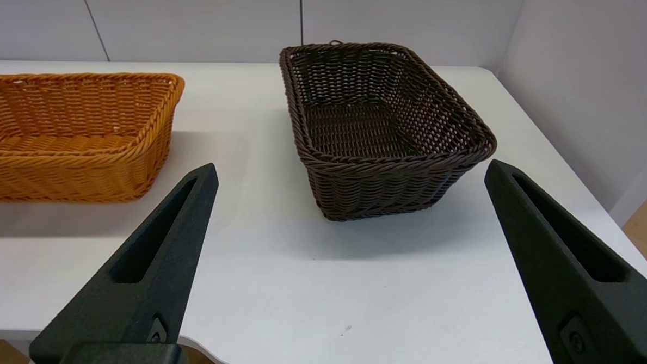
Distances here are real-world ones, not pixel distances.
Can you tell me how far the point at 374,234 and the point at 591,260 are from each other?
318mm

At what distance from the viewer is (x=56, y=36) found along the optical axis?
69.5 centimetres

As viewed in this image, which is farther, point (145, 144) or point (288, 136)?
point (288, 136)

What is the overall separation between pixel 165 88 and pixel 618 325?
527 millimetres

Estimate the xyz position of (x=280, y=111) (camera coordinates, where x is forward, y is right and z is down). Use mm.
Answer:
(616, -76, -123)

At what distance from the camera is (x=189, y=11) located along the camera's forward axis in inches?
26.91

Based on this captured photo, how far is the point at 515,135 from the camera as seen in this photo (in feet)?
1.93

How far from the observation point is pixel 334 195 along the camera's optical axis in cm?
37.0

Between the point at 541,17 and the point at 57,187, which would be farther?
the point at 541,17

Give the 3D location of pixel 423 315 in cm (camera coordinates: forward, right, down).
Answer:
(33.2, 9.5, 12.6)

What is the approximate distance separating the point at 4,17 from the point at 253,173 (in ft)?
2.34

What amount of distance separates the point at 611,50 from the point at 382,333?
0.51 metres

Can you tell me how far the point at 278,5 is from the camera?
0.69m

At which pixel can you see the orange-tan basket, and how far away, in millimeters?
[70, 133], 504 millimeters

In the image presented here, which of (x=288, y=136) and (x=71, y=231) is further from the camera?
(x=288, y=136)

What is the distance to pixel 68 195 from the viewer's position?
0.39m

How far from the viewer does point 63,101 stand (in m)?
0.48

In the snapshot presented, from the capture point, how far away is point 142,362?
56mm

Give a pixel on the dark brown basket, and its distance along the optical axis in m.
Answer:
(380,126), 0.551 m
